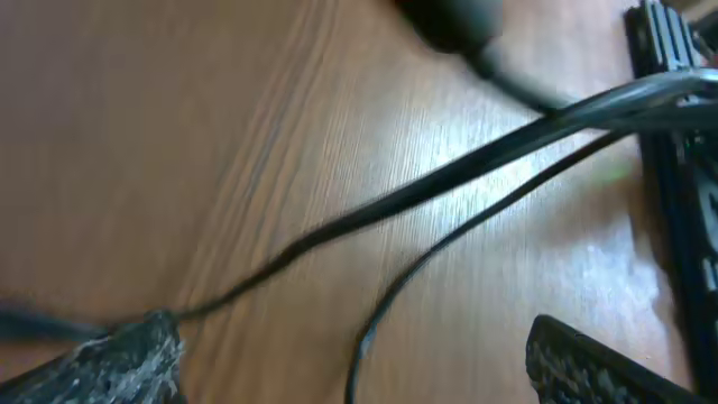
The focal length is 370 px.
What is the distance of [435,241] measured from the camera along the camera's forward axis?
23.8 cm

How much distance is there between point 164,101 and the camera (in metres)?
0.21

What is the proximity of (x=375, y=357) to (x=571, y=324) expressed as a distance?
146 mm

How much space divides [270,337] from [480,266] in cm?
14.0

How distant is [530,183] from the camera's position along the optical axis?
280 mm

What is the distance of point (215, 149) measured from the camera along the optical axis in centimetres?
21.3

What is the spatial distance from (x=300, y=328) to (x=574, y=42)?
0.37 meters

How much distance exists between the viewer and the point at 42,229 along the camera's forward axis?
6.87 inches

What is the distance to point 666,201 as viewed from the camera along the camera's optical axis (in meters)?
0.32

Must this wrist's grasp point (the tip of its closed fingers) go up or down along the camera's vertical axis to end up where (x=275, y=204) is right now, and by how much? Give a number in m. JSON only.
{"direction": "up", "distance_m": 0.032}

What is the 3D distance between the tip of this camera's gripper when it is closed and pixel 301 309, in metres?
0.11

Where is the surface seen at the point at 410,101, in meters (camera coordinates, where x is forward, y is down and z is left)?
(0.269, -0.075, -0.037)

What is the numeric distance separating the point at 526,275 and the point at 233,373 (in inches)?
7.68

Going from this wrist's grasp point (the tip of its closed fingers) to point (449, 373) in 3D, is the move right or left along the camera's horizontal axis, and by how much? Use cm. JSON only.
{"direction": "right", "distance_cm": 5.4}

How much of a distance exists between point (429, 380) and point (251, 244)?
0.418 feet

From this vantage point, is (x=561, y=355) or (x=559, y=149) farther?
(x=559, y=149)

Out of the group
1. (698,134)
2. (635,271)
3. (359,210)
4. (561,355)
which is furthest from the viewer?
(698,134)

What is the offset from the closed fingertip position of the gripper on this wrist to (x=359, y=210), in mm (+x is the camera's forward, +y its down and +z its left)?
(133, -29, -1)

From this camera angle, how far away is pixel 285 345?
191 millimetres

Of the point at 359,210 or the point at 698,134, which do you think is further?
the point at 698,134

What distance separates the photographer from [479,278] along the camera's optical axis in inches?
9.42

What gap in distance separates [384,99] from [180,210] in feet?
0.51

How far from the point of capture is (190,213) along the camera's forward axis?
19.7 centimetres

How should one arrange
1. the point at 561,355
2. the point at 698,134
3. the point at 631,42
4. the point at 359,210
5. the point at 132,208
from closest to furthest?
the point at 561,355
the point at 132,208
the point at 359,210
the point at 698,134
the point at 631,42

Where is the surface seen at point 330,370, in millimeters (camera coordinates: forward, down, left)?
(193, 90, 16)

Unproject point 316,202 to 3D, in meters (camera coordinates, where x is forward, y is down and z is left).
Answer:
(0.222, 0.000, 0.026)
